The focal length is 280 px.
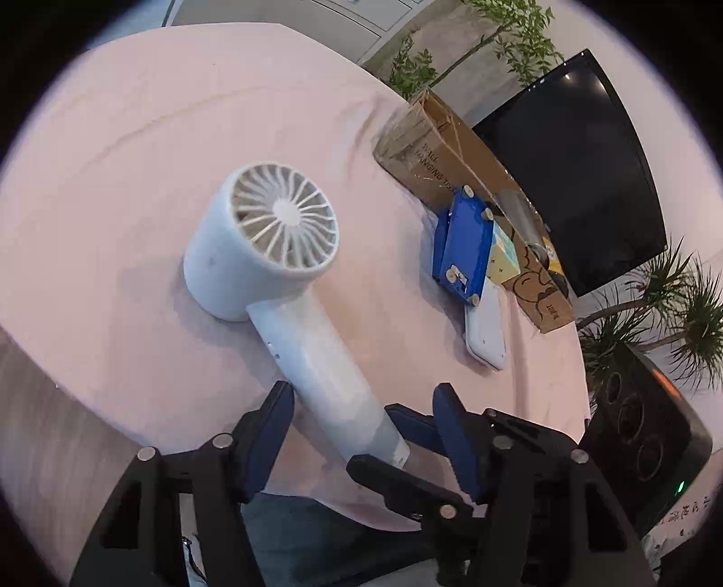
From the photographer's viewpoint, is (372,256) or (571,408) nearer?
(372,256)

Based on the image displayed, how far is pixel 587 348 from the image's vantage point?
119.3 centimetres

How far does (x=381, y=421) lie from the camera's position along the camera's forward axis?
0.134 metres

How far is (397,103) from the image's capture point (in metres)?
0.525

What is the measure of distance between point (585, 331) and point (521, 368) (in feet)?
5.036

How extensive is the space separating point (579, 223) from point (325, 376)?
54.08 inches

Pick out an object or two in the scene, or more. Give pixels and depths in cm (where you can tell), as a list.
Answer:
- white hair dryer (280,271): 10.3 cm
- small pale carton (501,257): 29.9 cm
- white flat case (487,330)
- dark screen (578,163): 74.8 cm
- cardboard box (456,149)

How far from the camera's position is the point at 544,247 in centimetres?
35.6

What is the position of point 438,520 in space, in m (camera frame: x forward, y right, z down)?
(0.069, 0.025, 0.069)

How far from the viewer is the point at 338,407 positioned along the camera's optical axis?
0.417 feet

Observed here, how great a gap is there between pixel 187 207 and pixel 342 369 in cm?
13.9

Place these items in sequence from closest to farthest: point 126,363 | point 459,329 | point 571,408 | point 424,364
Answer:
point 126,363
point 424,364
point 459,329
point 571,408

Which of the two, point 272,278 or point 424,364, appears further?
point 424,364

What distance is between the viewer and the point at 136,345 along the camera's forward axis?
0.101 metres

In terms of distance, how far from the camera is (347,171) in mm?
267

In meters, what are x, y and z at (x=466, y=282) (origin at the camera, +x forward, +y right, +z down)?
(0.255, 0.100, -0.026)

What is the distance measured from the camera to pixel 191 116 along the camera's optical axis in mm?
164

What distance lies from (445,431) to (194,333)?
0.416 feet
